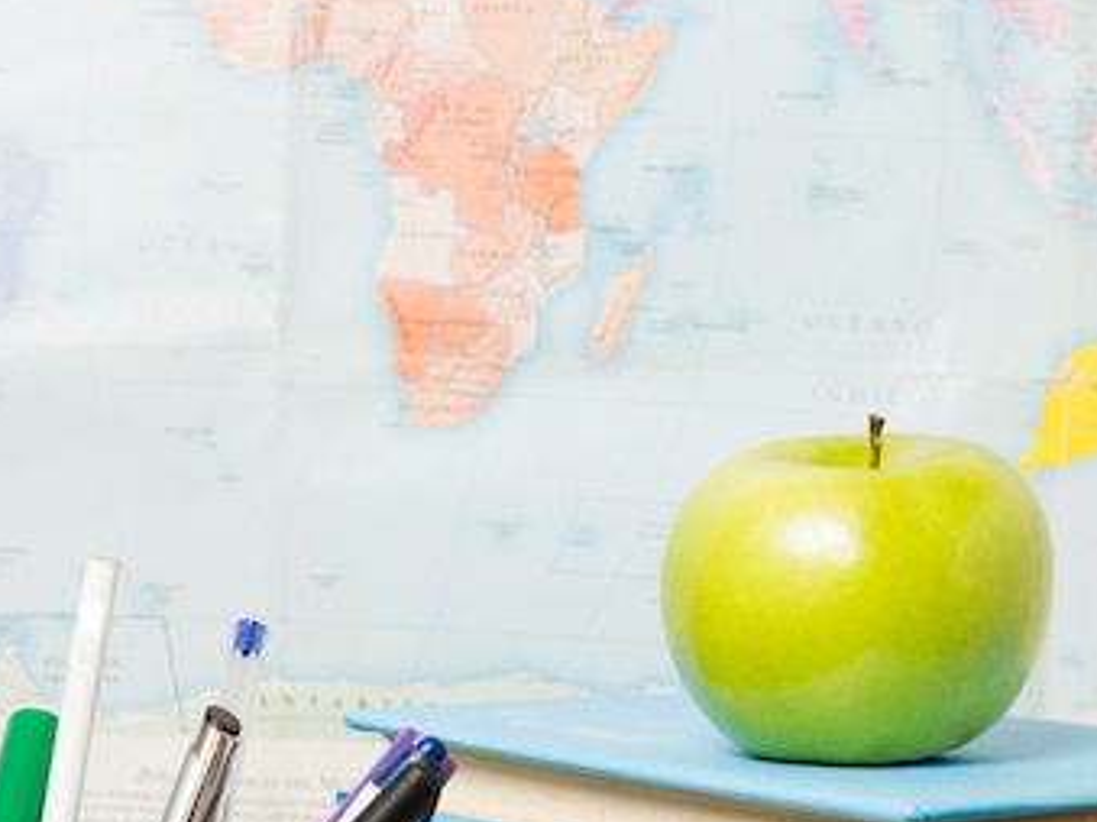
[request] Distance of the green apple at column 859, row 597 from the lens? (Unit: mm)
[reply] 739 mm
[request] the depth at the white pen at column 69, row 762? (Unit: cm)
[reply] 74.5 cm
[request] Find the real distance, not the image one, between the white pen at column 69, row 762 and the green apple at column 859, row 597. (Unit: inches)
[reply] 6.4 in
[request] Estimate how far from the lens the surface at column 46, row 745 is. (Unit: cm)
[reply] 75.4 cm
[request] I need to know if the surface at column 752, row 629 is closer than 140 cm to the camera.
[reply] Yes
